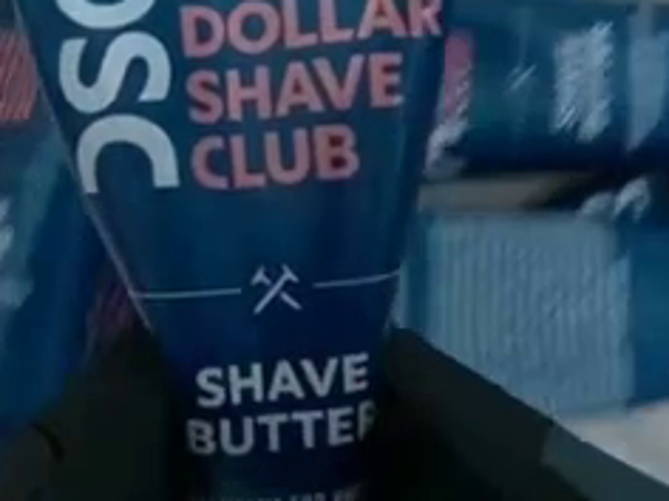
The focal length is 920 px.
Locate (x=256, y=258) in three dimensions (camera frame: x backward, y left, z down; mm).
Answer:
(-82, 7, 1)

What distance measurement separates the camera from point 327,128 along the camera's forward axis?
80mm

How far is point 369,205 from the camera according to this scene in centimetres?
8.3

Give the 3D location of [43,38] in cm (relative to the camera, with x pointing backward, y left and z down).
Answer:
(-7.6, 2.5, -1.8)

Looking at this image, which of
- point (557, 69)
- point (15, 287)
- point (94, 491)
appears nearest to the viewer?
point (94, 491)

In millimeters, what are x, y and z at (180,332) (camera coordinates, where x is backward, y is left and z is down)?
(-83, 14, 7)

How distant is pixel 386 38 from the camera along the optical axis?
0.258 feet

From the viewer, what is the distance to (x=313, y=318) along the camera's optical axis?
0.276 ft

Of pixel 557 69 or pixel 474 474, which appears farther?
pixel 557 69

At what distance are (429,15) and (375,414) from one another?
0.119ft

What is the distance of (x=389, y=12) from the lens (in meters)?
0.078

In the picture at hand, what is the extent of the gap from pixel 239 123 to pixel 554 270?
97 millimetres

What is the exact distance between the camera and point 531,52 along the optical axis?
0.568 ft

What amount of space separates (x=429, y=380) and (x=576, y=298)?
84mm

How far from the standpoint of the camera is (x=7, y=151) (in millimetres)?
121

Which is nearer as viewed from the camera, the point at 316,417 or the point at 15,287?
the point at 316,417

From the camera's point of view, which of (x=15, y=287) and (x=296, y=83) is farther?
(x=15, y=287)

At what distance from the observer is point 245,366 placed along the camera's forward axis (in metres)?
0.083

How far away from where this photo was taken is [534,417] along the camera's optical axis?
82 mm

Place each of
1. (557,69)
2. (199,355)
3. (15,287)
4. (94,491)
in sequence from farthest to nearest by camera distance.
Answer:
(557,69)
(15,287)
(199,355)
(94,491)

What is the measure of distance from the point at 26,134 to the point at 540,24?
0.098 metres

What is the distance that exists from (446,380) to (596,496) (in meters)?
0.021
